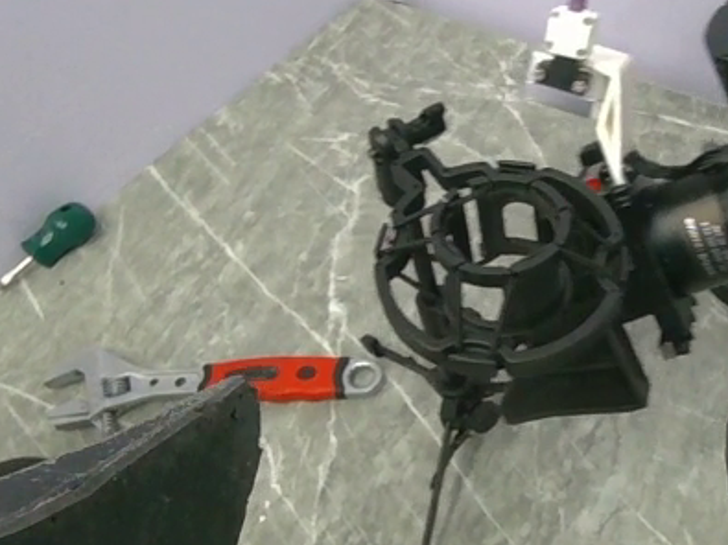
Input: Say the depth of pixel [111, 208]. [metres]
Output: 0.784m.
Input: Out of pixel [293, 382] and pixel [627, 24], which one is the farther away?
Output: Pixel [627, 24].
Input: For this image, determine the depth of pixel [301, 531]. [metres]
Output: 0.534m.
Input: Pixel [627, 24] and pixel [717, 312]: distance, in metres?
Output: 0.342m.
Input: Between pixel [301, 531] and pixel [111, 208], what's the distance, in metres?
Output: 0.384m.
Input: Calculate the distance from pixel [293, 382] to pixel [723, 234]. [metres]
Output: 0.352m.
Input: I'd like to know which is nearer the camera: pixel [323, 271] or pixel [717, 312].
Output: Pixel [717, 312].
Input: How far is pixel [723, 234] from me, looking through this camera, in metres?
Output: 0.322m.
